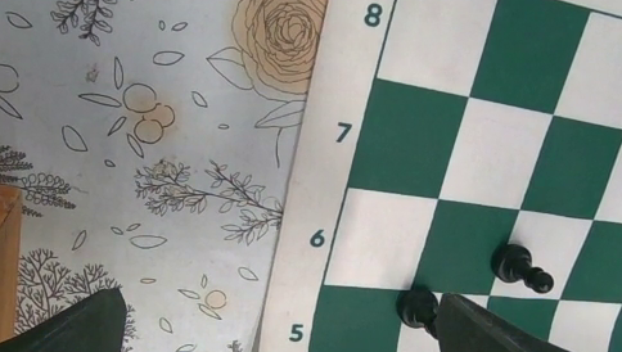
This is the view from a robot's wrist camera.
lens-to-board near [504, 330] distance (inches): 4.3
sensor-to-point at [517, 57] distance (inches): 7.7
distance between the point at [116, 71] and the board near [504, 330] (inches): 4.8
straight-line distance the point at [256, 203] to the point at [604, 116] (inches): 5.4
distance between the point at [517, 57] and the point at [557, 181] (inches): 2.1
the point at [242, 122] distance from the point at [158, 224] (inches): 1.7
